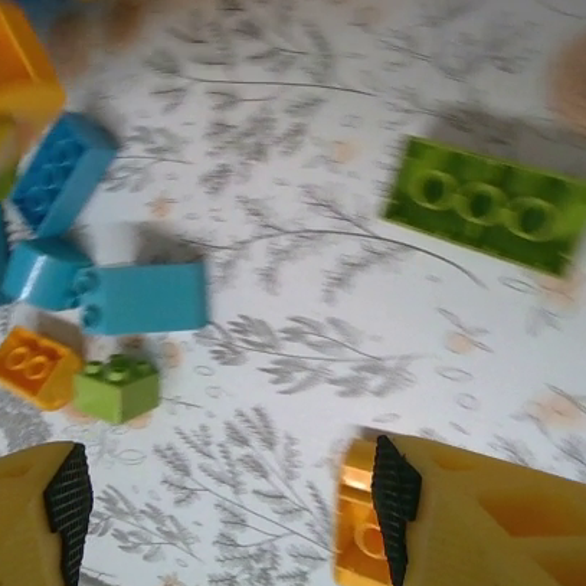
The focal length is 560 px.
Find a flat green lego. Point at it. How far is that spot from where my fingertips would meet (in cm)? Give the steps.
Where the fingertips would meet: at (231, 464), depth ≈ 9.3 cm
Flat green lego: at (494, 208), depth ≈ 18.6 cm
Forward = object depth - fingertip depth = 18.6 - 9.3 = 9.3 cm
Right of the fingertips ≈ 8.9 cm
Down from the fingertips ≈ -5.0 cm
Total distance = √(forward² + right² + down²) = √(9.3² + 8.9² + (-5.0)²) = 13.8 cm
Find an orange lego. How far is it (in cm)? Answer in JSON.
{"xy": [357, 546], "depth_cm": 22.1}
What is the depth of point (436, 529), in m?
0.069
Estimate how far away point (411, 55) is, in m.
0.216
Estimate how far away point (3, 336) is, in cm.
36.2
